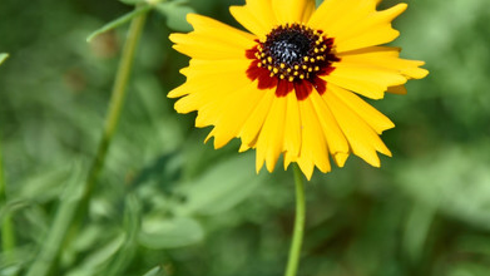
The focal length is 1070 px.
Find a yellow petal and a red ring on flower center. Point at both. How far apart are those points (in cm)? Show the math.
Yellow petal: pixel (356, 20), depth: about 17.7 cm
Red ring on flower center: pixel (292, 60), depth: about 17.0 cm
Difference across the image: about 1.3 cm
Depth difference = 17.7 - 17.0 = 0.7 cm
Total distance = sqrt(difference across the image^2 + depth difference^2) = sqrt(1.3^2 + 0.7^2) = 1.5 cm
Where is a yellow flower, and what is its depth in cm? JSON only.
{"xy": [296, 74], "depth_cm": 17.1}
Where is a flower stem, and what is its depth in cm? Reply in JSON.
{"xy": [130, 57], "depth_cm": 18.4}
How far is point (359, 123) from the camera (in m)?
0.167
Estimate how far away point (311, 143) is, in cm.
16.2
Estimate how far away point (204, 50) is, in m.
0.171
